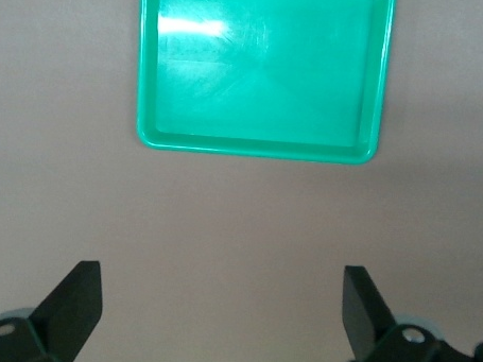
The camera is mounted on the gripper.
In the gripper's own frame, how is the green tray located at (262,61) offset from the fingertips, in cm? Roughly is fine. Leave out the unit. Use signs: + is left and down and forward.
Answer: -3, -13, 43
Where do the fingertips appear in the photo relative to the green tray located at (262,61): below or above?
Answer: below
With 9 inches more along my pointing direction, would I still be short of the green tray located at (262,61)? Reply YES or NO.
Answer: YES
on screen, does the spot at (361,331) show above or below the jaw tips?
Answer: below
